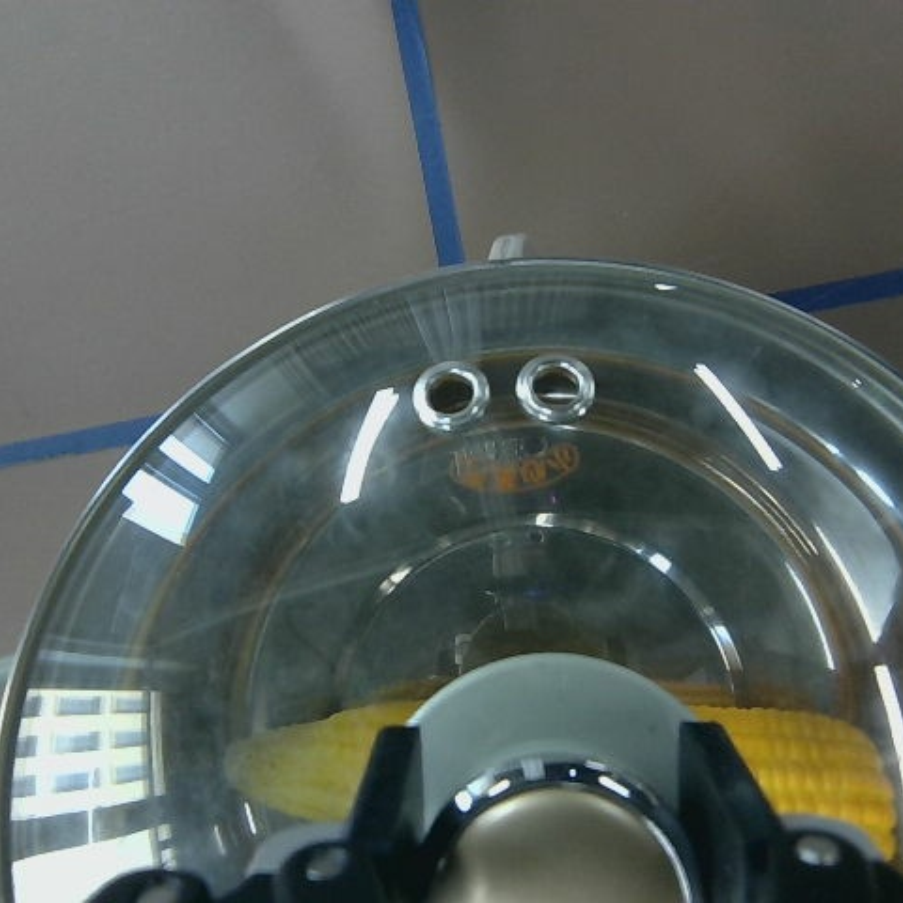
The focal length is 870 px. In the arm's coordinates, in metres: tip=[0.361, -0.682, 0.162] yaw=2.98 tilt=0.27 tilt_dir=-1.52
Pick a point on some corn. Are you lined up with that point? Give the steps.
Corn: pixel (813, 762)
Where the gripper would land: (548, 772)
Gap right in the image ≈ 0.069 m
Gap up in the image ≈ -0.011 m
Image right, in the arm's axes = (cos(yaw), sin(yaw)) = (cos(2.98), sin(2.98)) = (-0.987, 0.161)
Image up, in the arm's axes = (-sin(yaw), cos(yaw)) = (-0.161, -0.987)
Move = gap right · image right + gap up · image up = 0.069 · (-0.987, 0.161) + (-0.011) · (-0.161, -0.987) = (-0.066, 0.022) m
Goal = tip + move = (0.361, -0.682) + (-0.066, 0.022) = (0.295, -0.660) m
Distance to move = √((-0.066)² + 0.022²) = 0.070 m
Lined up (within 0.02 m)? 0.070 ≥ 0.02, so no
